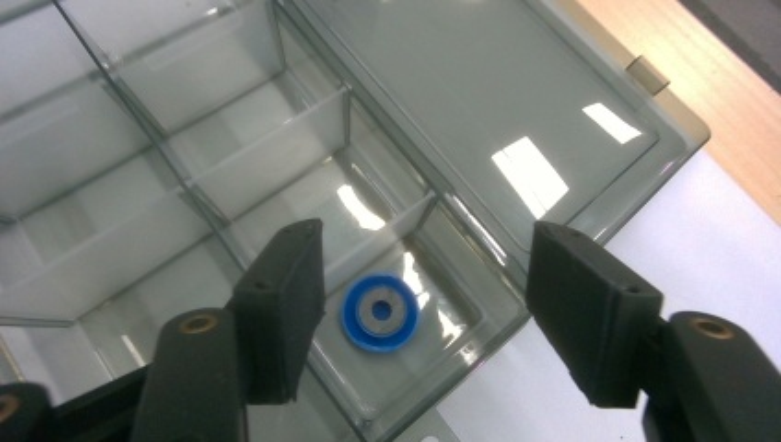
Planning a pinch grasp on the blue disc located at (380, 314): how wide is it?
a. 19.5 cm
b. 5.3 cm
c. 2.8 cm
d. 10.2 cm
c. 2.8 cm
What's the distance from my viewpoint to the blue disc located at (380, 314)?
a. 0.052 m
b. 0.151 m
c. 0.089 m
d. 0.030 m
b. 0.151 m
